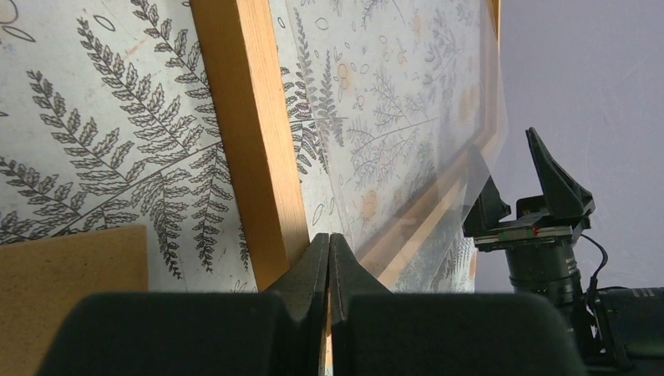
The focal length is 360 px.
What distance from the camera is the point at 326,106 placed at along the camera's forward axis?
0.593ft

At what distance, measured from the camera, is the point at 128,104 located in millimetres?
101

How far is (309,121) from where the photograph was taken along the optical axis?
17.1 cm

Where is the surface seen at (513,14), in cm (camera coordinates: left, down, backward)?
(-25.9, -24.8, -50.9)

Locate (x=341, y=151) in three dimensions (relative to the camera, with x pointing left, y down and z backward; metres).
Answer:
(-0.005, -0.020, -0.195)

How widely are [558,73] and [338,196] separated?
1.518 ft

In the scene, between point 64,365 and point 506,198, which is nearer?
point 64,365

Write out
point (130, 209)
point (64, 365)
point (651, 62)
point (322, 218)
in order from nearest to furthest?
1. point (64, 365)
2. point (130, 209)
3. point (322, 218)
4. point (651, 62)

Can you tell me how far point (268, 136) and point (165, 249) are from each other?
0.05 metres

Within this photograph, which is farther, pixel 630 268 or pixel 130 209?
pixel 630 268

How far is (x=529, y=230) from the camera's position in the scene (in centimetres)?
30.1

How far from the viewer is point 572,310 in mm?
311

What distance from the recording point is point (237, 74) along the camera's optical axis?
11.5 cm

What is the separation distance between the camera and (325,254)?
115 mm

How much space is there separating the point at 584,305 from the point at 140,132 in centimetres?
37.2

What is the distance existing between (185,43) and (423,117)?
0.717 feet

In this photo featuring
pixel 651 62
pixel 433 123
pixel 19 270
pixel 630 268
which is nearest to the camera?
pixel 19 270

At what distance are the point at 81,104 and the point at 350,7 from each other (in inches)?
5.70

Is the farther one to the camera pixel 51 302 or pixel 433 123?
pixel 433 123

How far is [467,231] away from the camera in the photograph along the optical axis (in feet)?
1.10

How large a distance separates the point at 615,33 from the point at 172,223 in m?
0.58

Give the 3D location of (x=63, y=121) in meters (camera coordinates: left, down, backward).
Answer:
(0.066, -0.016, -0.088)

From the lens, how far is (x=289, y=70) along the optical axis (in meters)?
0.16
